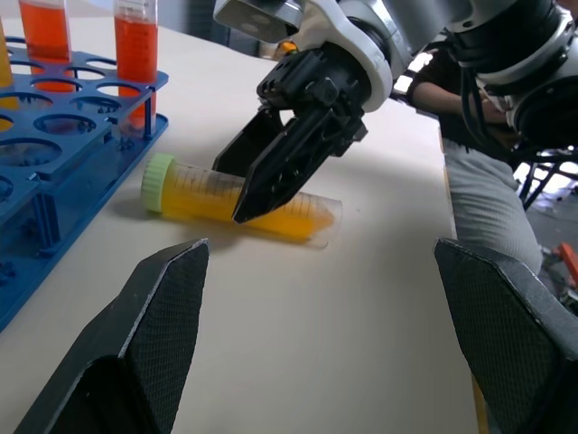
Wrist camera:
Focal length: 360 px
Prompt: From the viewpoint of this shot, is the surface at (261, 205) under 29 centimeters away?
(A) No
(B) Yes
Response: B

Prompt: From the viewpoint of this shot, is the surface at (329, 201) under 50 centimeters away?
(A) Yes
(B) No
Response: A

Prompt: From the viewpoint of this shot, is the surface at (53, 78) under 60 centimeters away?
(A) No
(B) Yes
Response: B

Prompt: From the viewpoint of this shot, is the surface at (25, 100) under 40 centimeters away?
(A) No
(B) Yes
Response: B

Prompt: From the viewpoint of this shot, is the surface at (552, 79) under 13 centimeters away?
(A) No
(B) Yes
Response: A

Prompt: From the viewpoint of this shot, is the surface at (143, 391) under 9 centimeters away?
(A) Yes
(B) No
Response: A

